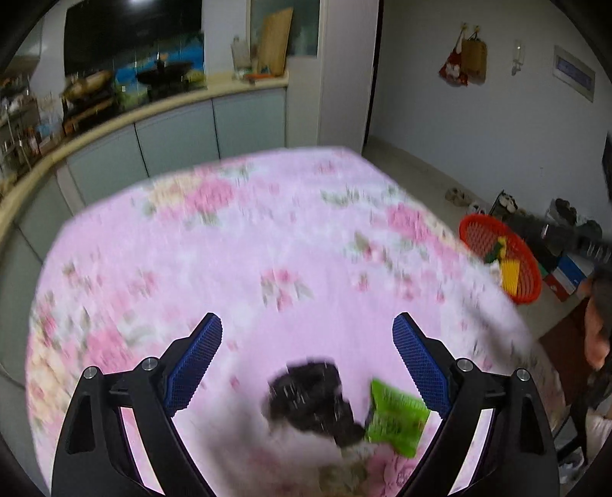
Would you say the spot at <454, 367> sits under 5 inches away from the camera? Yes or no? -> yes
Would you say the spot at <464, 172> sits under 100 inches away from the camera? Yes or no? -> yes
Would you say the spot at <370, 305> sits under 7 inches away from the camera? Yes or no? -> no
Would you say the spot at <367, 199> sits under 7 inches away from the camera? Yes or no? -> no
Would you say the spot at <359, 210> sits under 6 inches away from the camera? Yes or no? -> no
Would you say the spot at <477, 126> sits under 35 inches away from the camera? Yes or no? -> no
